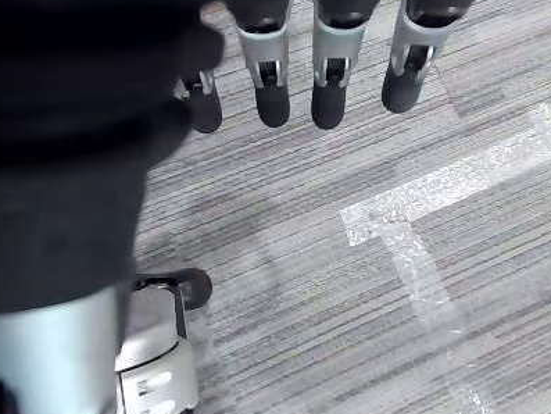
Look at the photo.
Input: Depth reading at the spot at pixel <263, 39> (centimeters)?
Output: The distance between the camera and the spot at pixel <263, 39> comes out to 13.2 cm.
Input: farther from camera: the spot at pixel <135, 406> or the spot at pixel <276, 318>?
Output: Comparing the spot at pixel <276, 318> and the spot at pixel <135, 406>, the more distant object is the spot at pixel <276, 318>.
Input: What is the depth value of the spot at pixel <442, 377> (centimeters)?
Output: The distance between the lens and the spot at pixel <442, 377> is 59.0 cm.
